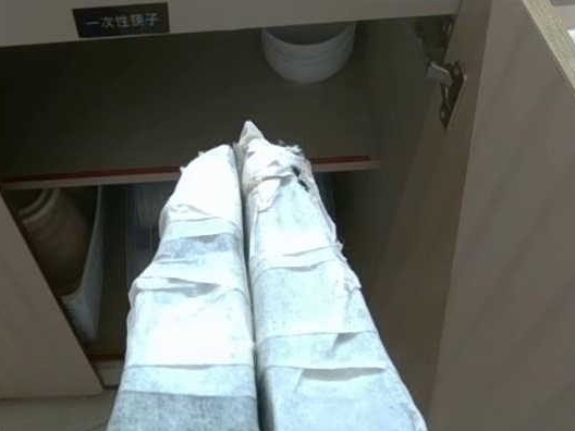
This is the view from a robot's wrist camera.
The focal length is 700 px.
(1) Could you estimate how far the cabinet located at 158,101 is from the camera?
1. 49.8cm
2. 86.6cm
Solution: 2. 86.6cm
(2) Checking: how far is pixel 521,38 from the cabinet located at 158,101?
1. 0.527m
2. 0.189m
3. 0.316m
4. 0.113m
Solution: 1. 0.527m
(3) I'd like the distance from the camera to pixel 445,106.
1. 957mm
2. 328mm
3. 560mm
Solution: 3. 560mm
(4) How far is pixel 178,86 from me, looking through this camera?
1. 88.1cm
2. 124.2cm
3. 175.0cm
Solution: 1. 88.1cm
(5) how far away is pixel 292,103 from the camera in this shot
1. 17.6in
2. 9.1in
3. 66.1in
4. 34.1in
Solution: 4. 34.1in
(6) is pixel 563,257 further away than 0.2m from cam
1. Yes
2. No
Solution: 1. Yes
